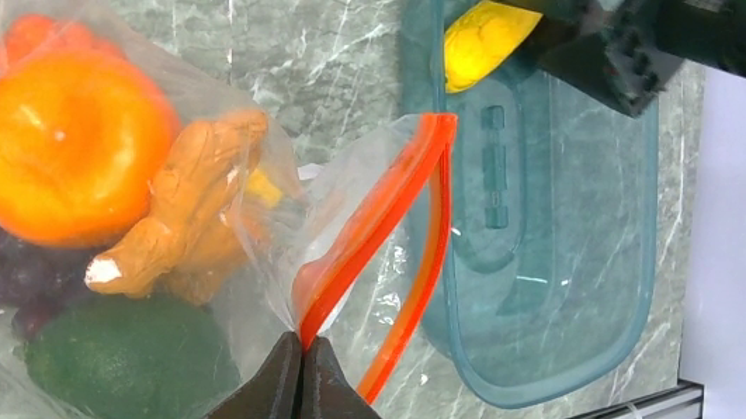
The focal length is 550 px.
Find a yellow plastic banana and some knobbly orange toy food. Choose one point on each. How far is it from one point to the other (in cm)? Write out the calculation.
Yellow plastic banana: at (493, 28), depth ≈ 40.8 cm
Knobbly orange toy food: at (174, 236), depth ≈ 22.5 cm
Offset in the image plane ≈ 25.2 cm
Depth offset = 40.8 − 22.5 = 18.3 cm
Straight-line distance = √(offset in the image plane² + depth offset²) = √(25.2² + 18.3²) = 31.1 cm
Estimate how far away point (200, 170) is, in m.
0.231
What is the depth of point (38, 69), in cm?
22.6
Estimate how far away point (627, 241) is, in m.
0.605
